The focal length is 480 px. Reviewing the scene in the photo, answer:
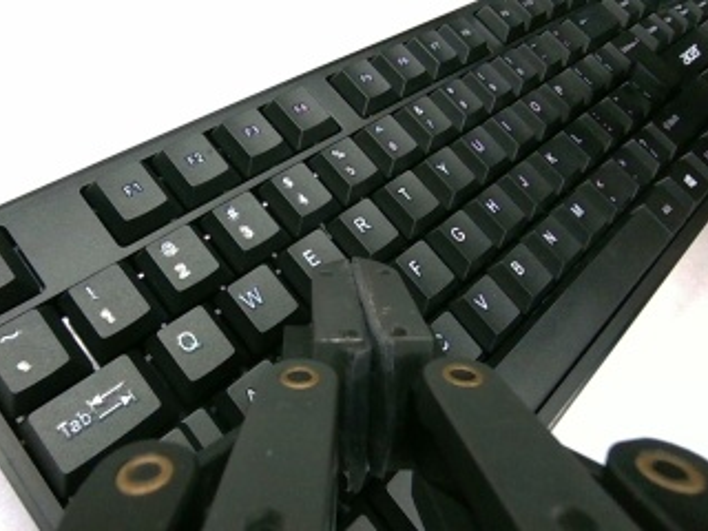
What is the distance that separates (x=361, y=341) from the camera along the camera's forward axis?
7.8cm

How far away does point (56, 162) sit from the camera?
0.438ft

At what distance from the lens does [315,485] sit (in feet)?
0.167

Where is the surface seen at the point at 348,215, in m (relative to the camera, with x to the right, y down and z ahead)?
(-0.002, -0.014, 0.133)

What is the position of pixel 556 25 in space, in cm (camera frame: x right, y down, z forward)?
(8.7, -10.5, 21.6)

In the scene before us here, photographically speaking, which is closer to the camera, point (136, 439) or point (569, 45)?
point (136, 439)

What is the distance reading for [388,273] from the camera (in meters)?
0.096

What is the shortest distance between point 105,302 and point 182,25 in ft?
0.404

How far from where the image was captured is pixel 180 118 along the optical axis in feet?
0.511

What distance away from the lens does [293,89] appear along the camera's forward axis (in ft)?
0.487

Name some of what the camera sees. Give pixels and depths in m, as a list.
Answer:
- keyboard [509,167]: 0.171 m

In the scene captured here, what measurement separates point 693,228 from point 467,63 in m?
0.106

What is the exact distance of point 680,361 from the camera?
179 millimetres

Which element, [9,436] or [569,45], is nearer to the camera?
[9,436]

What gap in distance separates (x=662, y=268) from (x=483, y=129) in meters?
0.079

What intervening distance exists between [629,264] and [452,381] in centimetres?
12.4

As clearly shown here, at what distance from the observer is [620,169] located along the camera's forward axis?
0.609 feet

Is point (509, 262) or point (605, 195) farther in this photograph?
point (605, 195)
